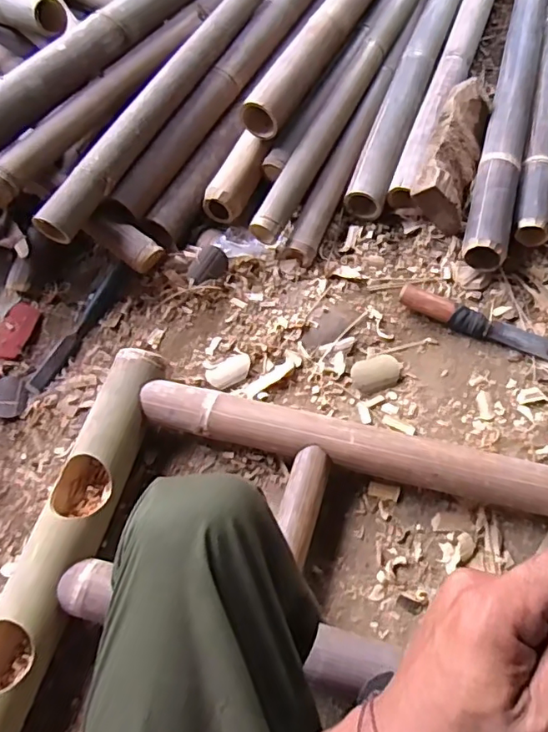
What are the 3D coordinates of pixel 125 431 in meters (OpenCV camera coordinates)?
(-0.184, 0.078, 0.715)

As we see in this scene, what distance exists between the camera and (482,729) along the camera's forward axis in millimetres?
207

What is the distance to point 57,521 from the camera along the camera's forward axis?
2.163 ft

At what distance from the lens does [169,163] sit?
86.3 cm

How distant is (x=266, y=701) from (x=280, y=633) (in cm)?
4.0

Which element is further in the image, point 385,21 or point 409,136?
point 385,21

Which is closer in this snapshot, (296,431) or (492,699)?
(492,699)

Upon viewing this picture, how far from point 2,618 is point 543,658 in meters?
0.599

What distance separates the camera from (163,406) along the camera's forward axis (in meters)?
0.725

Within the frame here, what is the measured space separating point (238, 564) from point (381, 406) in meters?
0.400

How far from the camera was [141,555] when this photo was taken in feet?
1.350

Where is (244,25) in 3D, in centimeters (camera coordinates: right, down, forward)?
(-5.6, -64.0, 94.3)

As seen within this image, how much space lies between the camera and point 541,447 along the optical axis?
0.703m

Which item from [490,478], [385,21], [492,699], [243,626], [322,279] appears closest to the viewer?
[492,699]

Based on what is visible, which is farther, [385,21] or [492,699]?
[385,21]

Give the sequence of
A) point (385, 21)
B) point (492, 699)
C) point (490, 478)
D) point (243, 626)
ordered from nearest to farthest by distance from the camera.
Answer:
point (492, 699)
point (243, 626)
point (490, 478)
point (385, 21)

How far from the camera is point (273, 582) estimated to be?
424 mm

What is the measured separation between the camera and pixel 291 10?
3.218 feet

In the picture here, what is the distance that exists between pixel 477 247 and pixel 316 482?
1.350 ft

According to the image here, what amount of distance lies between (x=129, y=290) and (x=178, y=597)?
55.9 centimetres

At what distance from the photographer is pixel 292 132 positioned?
91.2 centimetres

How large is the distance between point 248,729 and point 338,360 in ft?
1.604

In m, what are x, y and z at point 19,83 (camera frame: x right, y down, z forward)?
(-0.368, -0.412, 0.775)
